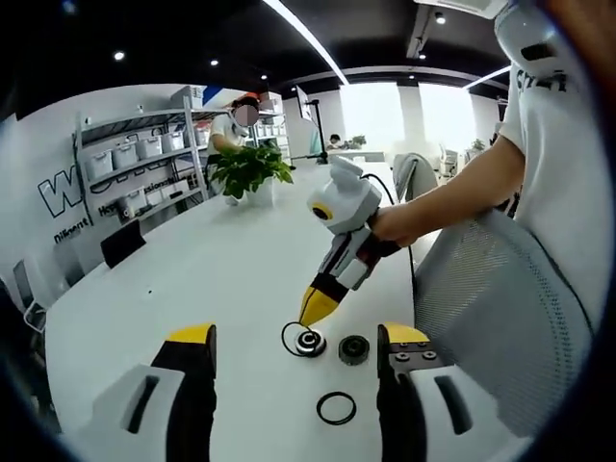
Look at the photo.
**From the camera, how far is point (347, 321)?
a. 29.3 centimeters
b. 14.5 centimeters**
a

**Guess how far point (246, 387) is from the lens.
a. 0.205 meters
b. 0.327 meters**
a

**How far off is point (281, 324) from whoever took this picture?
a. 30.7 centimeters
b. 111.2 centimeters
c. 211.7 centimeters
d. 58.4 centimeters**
a

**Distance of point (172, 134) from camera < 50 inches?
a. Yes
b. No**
b

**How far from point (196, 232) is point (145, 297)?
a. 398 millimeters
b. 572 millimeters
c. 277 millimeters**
a

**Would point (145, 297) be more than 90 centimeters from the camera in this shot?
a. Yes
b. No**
b

